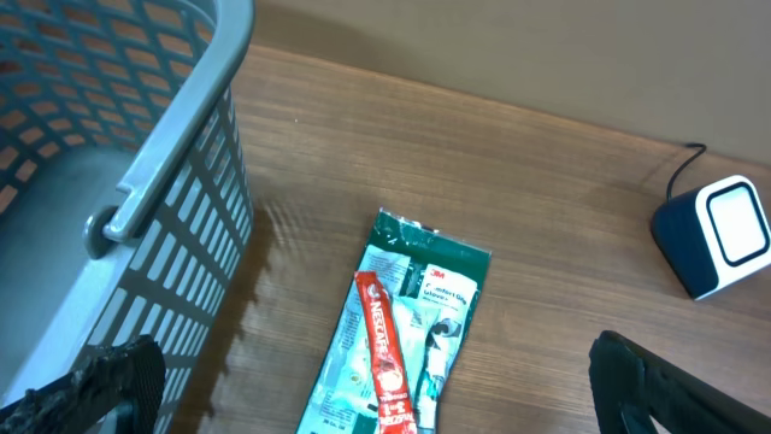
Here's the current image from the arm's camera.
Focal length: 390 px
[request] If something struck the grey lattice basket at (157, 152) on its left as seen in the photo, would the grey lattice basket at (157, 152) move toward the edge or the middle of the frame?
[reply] the middle
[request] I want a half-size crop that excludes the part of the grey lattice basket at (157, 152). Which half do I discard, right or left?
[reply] left
